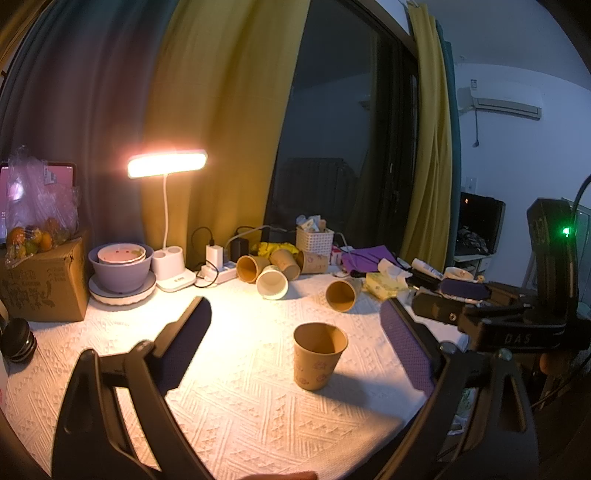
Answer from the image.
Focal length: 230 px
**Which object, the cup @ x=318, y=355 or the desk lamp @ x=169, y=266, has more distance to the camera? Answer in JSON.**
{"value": "desk lamp"}

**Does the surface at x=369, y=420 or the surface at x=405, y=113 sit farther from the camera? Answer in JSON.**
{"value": "surface at x=405, y=113"}

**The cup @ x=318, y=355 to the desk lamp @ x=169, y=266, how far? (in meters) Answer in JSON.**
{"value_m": 0.425}

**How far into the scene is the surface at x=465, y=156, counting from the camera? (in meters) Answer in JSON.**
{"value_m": 1.581}

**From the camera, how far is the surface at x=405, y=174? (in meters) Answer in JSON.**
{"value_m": 1.142}

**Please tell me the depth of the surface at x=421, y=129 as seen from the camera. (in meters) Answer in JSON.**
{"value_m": 1.026}

